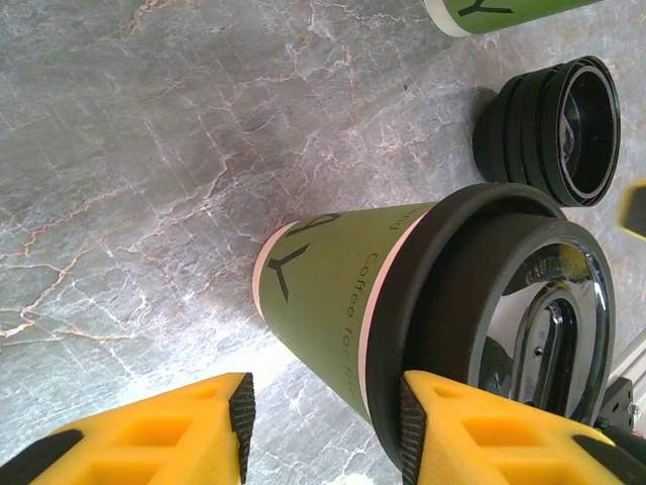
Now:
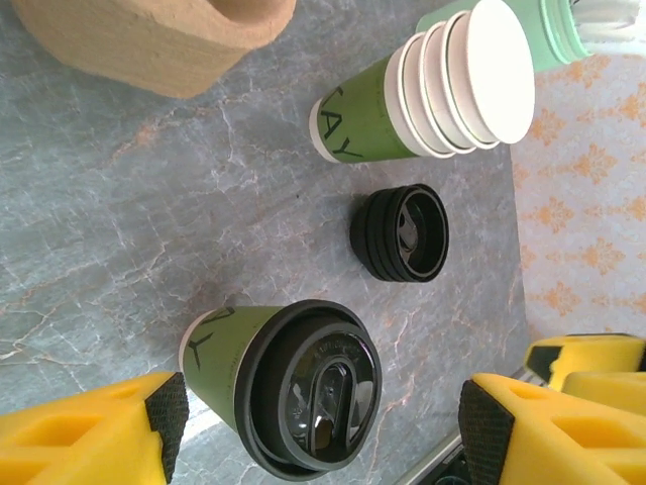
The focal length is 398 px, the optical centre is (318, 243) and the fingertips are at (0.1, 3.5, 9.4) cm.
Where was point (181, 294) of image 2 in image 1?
[254, 233]
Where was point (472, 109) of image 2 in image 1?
out of view
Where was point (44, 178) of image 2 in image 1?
[30, 50]
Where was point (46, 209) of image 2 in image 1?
[41, 104]
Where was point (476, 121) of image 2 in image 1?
out of view
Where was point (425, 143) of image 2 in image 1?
out of view
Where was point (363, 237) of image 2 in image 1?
[500, 143]
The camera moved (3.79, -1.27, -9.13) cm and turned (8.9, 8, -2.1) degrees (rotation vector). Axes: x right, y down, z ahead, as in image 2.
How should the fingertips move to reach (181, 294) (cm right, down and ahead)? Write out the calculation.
In image 1: (254, 233)
Lens distortion: small, but there's too little parallax to triangulate reliably
Depth by eye ≈ 27.0 cm
Right of the camera = (x - centre x) * depth / focal length = (181 - 318) * 27.0 / 398 = -9.3 cm
Down from the camera = (y - centre y) * depth / focal length = (294 - 243) * 27.0 / 398 = 3.5 cm
From the fingertips = (right, down, depth) - fingertips = (-9.3, 3.5, 27.0) - (0.1, 3.5, 9.4) = (-9.4, 0.0, 17.6) cm
Between the fingers? no
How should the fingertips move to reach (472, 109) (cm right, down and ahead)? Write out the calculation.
In image 1: out of view, so can't triangulate
Depth by eye ≈ 23.3 cm
Right of the camera = (x - centre x) * depth / focal length = (472 - 318) * 23.3 / 398 = 9.0 cm
Down from the camera = (y - centre y) * depth / focal length = (109 - 243) * 23.3 / 398 = -7.8 cm
From the fingertips = (right, down, depth) - fingertips = (9.0, -7.8, 23.3) - (0.1, 3.5, 9.4) = (8.9, -11.3, 13.9) cm
Between the fingers? no
